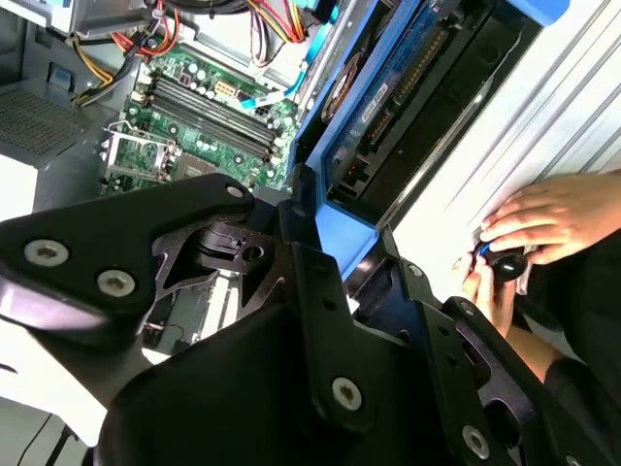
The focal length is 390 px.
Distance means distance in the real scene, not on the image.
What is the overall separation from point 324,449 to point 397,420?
18 mm

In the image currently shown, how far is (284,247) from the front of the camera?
99mm

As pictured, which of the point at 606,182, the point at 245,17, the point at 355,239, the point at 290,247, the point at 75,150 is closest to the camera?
the point at 290,247

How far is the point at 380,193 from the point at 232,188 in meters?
0.06

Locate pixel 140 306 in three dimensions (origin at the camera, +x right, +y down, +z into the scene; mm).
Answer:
(-29, 13, 66)

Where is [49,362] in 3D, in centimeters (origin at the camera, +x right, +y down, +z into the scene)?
(-4.2, 2.1, 6.2)

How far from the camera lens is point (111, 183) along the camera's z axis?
439 mm

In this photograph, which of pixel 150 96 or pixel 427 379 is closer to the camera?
pixel 427 379

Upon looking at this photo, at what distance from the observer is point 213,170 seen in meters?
0.43

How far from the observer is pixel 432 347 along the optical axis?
88mm

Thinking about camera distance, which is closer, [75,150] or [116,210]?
[116,210]

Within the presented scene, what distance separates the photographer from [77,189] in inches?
14.82

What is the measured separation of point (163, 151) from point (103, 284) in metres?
0.38

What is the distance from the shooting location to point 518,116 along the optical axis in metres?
0.42

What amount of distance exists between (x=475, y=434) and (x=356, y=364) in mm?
26

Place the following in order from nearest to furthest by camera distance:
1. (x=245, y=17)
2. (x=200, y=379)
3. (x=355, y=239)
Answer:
(x=200, y=379), (x=355, y=239), (x=245, y=17)

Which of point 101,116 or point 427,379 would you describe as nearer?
point 427,379

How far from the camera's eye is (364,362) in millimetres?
74

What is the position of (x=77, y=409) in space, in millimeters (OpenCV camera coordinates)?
(-39, 30, 64)

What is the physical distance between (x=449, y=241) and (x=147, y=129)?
393mm

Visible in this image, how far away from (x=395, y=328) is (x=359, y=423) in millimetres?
49

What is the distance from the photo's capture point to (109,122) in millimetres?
392

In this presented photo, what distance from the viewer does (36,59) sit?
37.8cm
